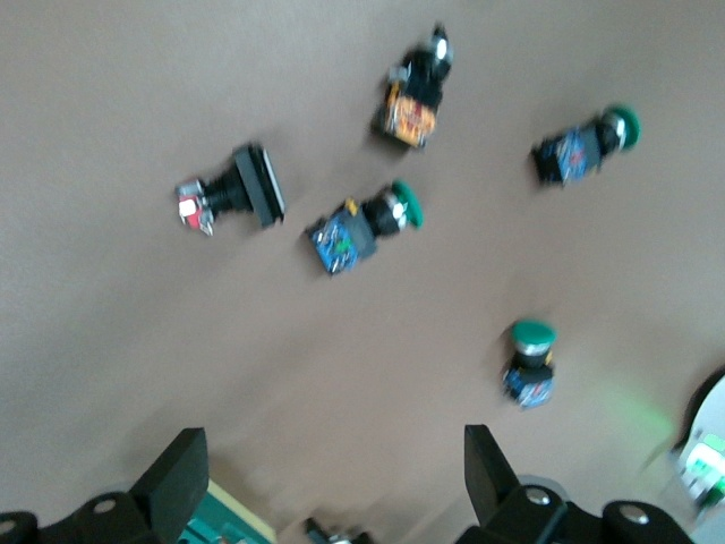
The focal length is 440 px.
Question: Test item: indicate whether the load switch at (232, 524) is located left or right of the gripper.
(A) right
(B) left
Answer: B

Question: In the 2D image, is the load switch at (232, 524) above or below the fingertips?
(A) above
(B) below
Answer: B

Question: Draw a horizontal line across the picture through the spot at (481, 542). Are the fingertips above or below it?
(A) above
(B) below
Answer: A

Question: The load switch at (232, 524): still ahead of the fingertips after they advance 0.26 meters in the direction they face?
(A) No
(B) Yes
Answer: A

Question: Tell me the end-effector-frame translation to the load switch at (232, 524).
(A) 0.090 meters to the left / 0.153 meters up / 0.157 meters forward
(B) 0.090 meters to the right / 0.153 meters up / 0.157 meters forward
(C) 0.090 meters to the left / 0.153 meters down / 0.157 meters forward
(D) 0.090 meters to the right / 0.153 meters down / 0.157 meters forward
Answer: C

